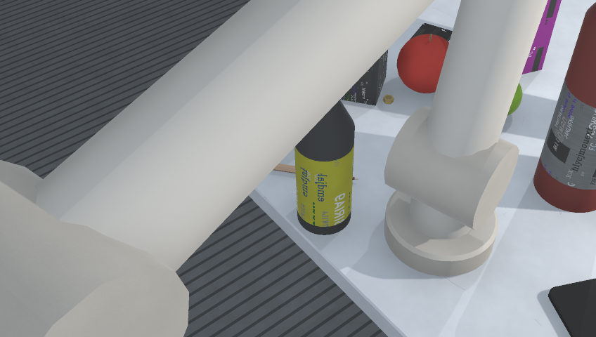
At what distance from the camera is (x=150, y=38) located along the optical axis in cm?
264.8

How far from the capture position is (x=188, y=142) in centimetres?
30.2

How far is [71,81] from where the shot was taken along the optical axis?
2.466 metres

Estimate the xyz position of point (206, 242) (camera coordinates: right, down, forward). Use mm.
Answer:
(-258, 210, 1919)

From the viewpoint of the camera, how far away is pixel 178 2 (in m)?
2.829

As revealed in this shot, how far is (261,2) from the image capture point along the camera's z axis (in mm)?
350

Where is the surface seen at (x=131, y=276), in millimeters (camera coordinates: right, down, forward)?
(-64, 42, 259)

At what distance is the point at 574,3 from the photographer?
1119 millimetres

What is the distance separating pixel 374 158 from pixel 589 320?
0.318m

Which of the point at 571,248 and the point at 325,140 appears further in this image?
the point at 571,248

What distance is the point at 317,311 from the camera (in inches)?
68.85

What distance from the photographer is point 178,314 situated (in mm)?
300

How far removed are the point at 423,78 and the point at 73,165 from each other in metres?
0.685

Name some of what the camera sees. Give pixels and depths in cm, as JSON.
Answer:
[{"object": "bottle", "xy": [326, 173], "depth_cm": 71.2}]

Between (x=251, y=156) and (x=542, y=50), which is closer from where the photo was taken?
(x=251, y=156)

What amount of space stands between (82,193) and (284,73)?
0.111 metres

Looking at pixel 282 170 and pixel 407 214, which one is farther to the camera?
pixel 282 170

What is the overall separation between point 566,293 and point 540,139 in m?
0.249
